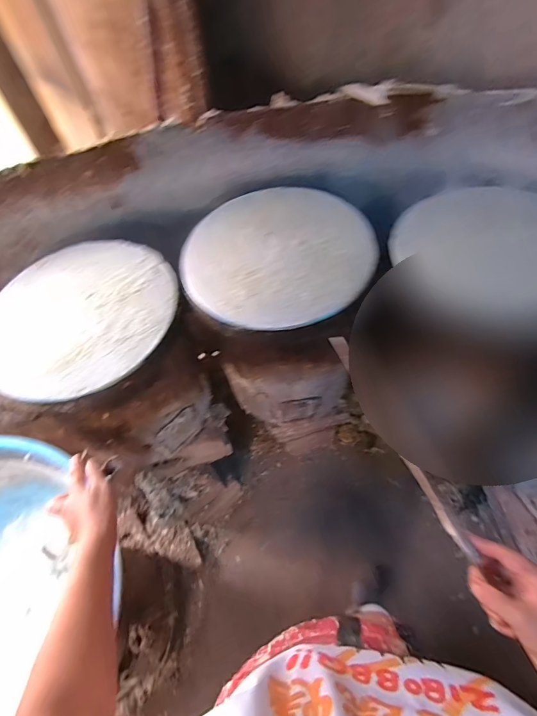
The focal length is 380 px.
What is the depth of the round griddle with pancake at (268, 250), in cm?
74.6
